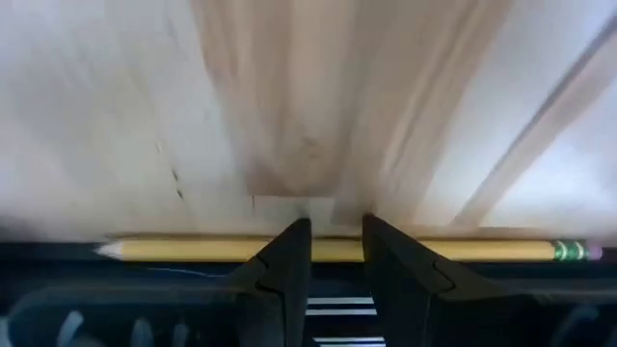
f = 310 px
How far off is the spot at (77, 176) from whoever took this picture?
3.5 in.
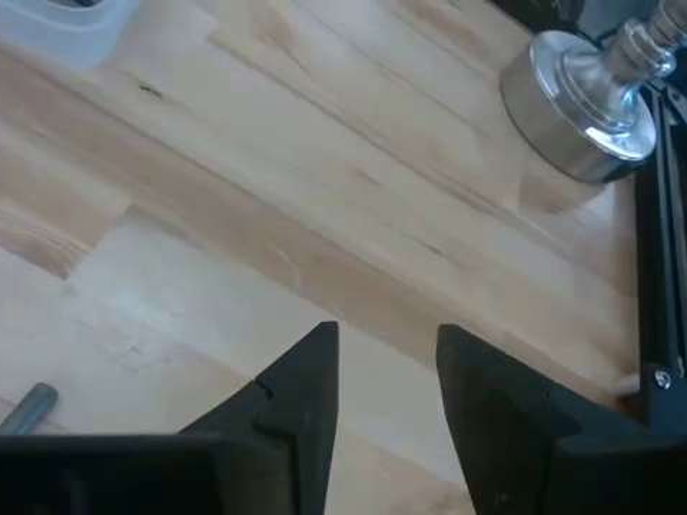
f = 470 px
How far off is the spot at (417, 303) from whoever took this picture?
9.3 in.
